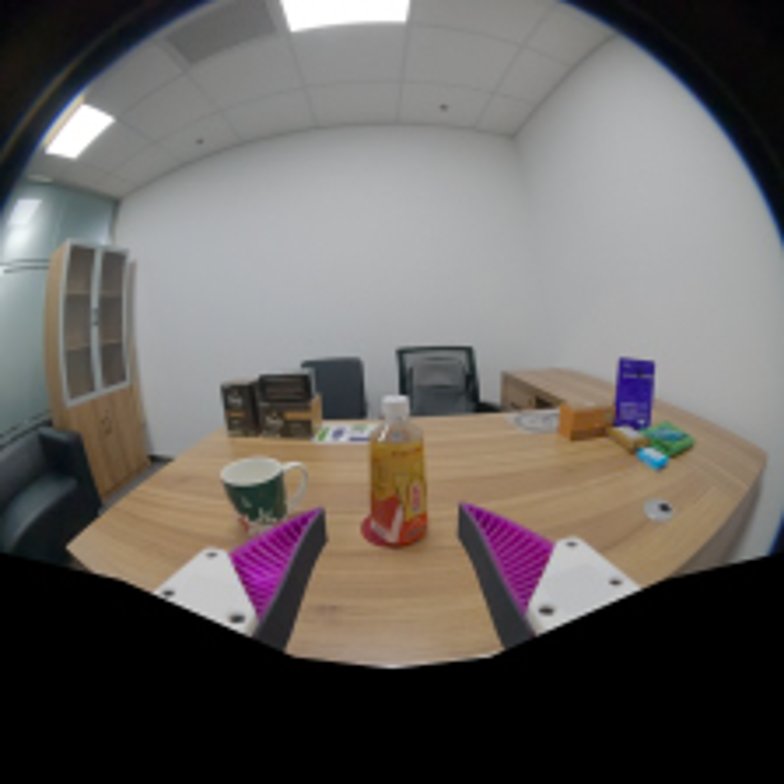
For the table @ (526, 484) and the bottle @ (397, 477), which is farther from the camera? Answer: Ranking the table @ (526, 484) and the bottle @ (397, 477) by depth, the farther comes out as the table.
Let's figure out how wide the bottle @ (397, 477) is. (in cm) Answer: In reality, the bottle @ (397, 477) is 5.5 cm wide.
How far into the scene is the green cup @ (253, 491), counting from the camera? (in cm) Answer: The green cup @ (253, 491) lies at roughly 33.1 cm from the camera.
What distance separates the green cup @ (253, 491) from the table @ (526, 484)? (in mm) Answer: The 3D distance between the green cup @ (253, 491) and the table @ (526, 484) comes to 431 mm.
